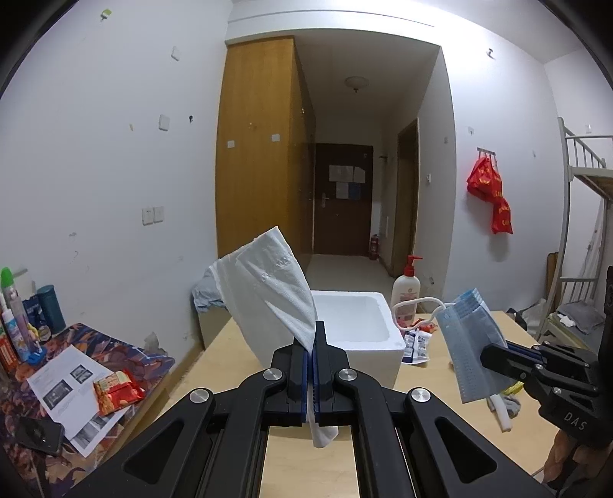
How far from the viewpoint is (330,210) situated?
4.16 meters

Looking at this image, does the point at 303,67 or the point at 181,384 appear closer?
the point at 181,384

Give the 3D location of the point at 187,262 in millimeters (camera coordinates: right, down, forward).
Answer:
(-791, -32, 1417)

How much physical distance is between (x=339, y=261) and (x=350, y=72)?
2906 mm

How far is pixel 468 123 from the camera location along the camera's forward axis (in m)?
1.26

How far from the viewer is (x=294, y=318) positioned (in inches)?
4.07

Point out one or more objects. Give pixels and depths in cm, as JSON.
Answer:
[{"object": "wooden table", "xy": [307, 460], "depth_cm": 25.2}, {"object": "white tissue", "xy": [272, 291], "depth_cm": 10.5}, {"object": "side table", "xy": [135, 359], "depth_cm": 41.5}, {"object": "white foam box", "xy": [360, 330], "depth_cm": 43.7}]

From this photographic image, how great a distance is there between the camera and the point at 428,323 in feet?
1.85

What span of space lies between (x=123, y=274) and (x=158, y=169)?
1.944 feet

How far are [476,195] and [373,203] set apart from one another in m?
2.72

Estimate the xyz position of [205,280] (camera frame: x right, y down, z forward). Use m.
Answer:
(-0.734, 0.094, 1.577)

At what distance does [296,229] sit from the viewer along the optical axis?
225.2 centimetres

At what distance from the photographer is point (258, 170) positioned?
165.4cm

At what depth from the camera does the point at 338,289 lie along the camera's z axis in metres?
2.82

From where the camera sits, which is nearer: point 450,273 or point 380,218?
point 450,273

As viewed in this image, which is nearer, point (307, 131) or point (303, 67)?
point (303, 67)

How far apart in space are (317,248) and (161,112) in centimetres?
365.9

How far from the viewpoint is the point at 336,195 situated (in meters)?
4.08
